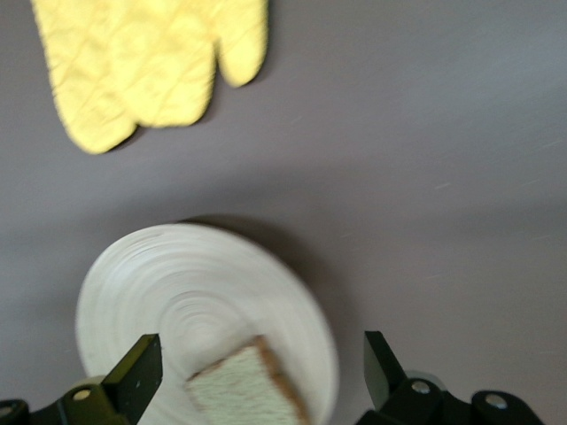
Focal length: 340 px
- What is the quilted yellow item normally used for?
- Protecting hands from heat
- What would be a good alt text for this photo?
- A robot gripper reaches over a grey surface holding a round white plate with bread on it and a yellow mitt nearby.
- What is the depth value of the toast at column 248, row 390 (centimetres)? Write numbers in words.
- Thirty-seven centimetres
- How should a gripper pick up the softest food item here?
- Grip it gently by the crust so it doesn't get squashed or torn.
